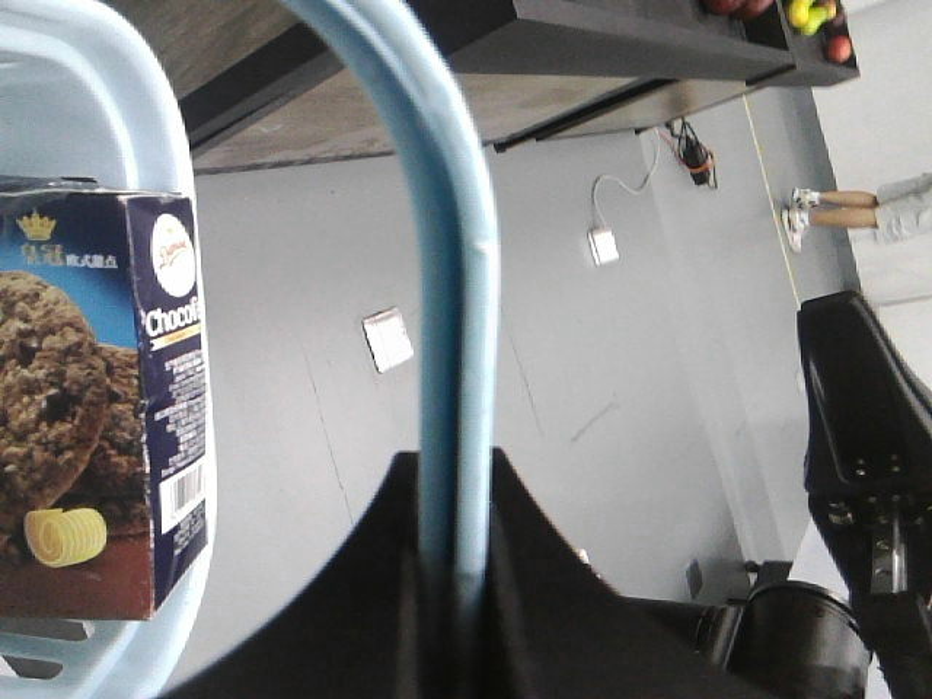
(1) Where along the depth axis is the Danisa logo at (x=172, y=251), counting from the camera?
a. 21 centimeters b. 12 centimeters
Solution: a
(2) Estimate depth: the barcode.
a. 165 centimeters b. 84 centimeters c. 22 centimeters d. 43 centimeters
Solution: c
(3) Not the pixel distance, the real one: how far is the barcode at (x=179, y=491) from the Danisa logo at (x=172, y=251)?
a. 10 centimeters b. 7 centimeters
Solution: b
